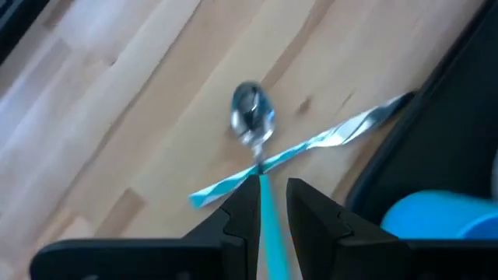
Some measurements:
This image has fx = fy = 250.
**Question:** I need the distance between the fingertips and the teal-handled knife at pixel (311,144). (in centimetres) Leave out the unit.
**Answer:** 13.4

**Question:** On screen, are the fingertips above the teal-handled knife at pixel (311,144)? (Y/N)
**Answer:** N.

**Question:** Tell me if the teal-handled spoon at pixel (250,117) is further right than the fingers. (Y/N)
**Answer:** N.

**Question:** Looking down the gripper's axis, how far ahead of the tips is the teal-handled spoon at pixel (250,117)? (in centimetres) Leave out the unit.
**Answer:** 12.4

